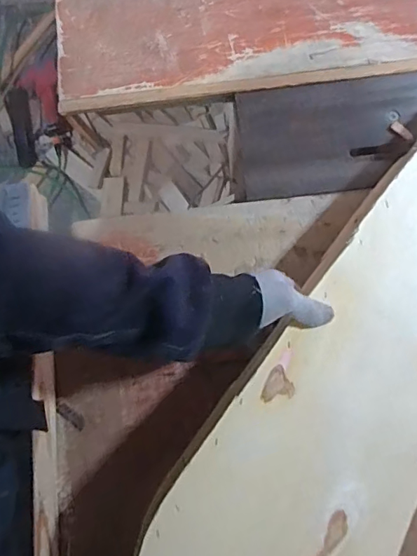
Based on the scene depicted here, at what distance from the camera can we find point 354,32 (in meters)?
0.625

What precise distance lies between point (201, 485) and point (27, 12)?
1657 mm

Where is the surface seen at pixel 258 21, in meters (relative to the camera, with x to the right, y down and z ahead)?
(0.071, -0.363, 0.633)

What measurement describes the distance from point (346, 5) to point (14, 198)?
0.521 metres

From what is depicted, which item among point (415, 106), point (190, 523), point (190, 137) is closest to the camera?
point (190, 523)

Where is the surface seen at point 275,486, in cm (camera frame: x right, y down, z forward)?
(6.2, 18.8, 50.1)

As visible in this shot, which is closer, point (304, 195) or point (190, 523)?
point (190, 523)

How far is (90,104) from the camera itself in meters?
0.639

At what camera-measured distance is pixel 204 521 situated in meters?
0.493

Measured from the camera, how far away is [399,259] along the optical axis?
1.771 ft

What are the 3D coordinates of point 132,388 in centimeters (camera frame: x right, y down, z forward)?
(-9.0, 12.4, 61.3)

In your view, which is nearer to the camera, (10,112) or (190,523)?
(190,523)

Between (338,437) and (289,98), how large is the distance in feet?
1.347

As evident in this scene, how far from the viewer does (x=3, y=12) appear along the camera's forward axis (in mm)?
1581

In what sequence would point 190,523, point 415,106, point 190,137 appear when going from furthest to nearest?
1. point 190,137
2. point 415,106
3. point 190,523

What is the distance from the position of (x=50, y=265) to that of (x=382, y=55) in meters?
0.517

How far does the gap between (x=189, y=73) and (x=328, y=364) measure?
0.410 metres

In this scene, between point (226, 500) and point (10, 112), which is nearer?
point (226, 500)

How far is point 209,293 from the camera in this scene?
0.467 metres

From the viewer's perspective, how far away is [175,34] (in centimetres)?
63.6

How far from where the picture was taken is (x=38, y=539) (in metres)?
0.575

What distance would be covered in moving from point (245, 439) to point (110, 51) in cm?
51.9

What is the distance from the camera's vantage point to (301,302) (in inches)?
19.42
